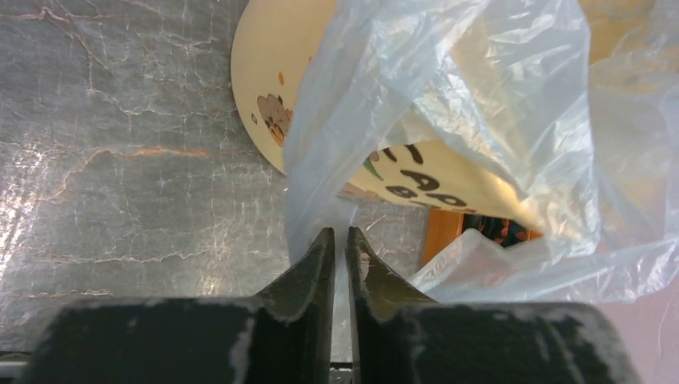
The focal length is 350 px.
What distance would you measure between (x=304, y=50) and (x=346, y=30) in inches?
3.44

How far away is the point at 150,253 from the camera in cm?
26.7

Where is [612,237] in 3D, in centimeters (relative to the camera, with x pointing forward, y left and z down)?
(14.1, -11.0, 1.8)

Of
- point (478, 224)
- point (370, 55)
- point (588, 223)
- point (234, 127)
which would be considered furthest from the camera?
point (478, 224)

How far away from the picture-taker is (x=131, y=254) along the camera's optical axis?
26.0cm

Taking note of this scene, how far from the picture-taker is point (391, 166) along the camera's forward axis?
0.552ft

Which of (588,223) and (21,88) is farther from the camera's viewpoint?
(21,88)

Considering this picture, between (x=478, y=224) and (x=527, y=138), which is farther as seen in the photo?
(x=478, y=224)

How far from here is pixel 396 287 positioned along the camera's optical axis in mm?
84

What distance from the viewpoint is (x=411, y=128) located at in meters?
0.11

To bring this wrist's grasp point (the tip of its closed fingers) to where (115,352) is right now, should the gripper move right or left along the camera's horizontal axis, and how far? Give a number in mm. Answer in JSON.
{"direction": "left", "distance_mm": 18}

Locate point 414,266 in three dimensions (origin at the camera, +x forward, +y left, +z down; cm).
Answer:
(43.9, -8.8, 9.3)

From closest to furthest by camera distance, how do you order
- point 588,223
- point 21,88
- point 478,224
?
point 588,223
point 21,88
point 478,224

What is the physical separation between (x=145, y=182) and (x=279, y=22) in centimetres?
16.0

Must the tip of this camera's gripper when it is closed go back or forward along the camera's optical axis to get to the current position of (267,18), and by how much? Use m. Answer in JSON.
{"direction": "forward", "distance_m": 0.065}

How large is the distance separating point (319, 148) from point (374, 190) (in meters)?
0.10

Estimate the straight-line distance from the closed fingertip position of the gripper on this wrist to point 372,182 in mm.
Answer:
58

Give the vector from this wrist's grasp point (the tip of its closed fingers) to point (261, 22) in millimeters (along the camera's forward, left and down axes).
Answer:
(73, 52, -130)

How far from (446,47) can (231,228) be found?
25.4cm

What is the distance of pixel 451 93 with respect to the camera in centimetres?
10.0

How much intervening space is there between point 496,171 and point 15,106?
0.29 m

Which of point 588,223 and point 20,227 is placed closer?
point 588,223

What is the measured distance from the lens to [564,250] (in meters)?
0.13

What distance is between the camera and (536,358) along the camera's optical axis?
30 mm

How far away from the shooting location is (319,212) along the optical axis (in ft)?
0.43

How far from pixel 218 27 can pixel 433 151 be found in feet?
0.80

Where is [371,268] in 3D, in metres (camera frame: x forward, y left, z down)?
(0.095, -0.007, 0.021)
